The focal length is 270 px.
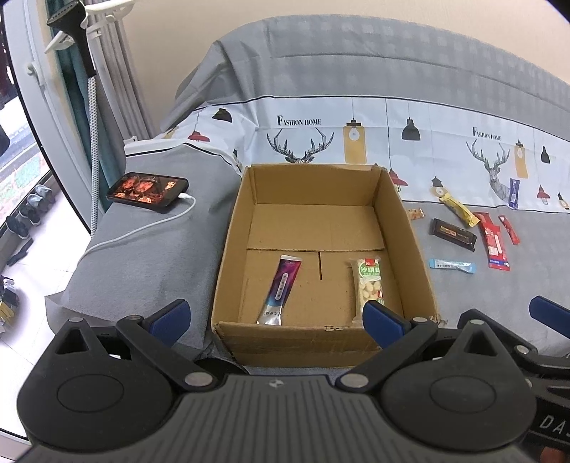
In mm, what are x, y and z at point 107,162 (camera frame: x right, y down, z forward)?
(-592, -260, 750)

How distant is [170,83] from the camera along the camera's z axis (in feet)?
2.77

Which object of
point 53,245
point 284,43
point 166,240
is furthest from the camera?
point 53,245

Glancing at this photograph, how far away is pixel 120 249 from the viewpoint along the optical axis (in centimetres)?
33.4

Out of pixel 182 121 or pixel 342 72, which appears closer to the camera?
pixel 342 72

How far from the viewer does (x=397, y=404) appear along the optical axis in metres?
0.05

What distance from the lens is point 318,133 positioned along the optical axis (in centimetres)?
68.6

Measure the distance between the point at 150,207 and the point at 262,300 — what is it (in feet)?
0.77

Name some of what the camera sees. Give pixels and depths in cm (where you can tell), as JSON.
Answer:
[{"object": "light blue stick", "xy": [451, 266], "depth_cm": 45.3}, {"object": "purple stick pack", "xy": [281, 291], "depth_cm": 41.8}, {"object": "green-labelled nut bar", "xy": [369, 282], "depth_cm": 39.8}, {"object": "phone", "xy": [148, 187], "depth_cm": 41.6}, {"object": "black bar", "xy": [453, 234], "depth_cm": 49.9}, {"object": "white charging cable", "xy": [138, 229]}]

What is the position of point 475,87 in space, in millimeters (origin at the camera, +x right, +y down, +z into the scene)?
(610, -466, 547)

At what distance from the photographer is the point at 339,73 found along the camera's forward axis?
2.015ft

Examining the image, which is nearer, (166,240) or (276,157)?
(166,240)

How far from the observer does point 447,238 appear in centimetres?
50.4

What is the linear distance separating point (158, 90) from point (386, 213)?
3.169 feet

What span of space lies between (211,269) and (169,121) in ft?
1.76

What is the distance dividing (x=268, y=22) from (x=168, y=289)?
731mm

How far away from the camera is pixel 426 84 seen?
22.90 inches

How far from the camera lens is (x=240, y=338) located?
0.31 metres
